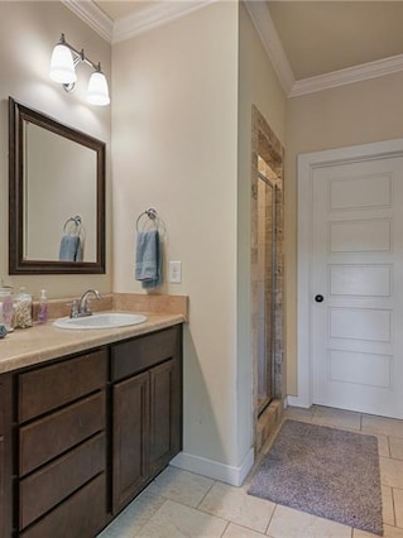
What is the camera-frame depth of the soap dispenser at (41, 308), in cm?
175.5
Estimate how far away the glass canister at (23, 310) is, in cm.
159.3
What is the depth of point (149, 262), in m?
2.06
